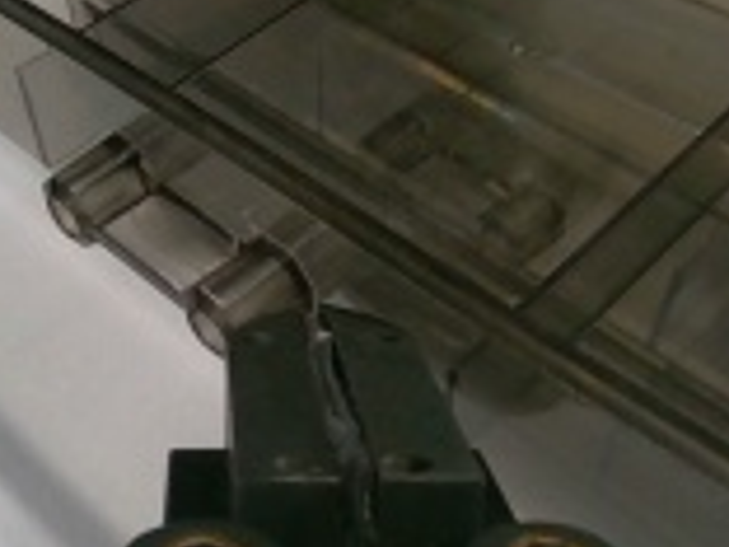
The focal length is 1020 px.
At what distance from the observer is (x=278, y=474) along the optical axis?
7.7cm

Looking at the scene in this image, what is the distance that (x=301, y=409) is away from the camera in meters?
0.087

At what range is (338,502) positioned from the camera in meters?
0.078

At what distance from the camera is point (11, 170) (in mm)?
247

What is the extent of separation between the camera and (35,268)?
0.225 metres

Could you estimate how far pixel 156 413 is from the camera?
200 mm

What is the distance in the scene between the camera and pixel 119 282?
22.2 centimetres

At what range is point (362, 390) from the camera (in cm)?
8.9

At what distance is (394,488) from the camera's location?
0.076 m
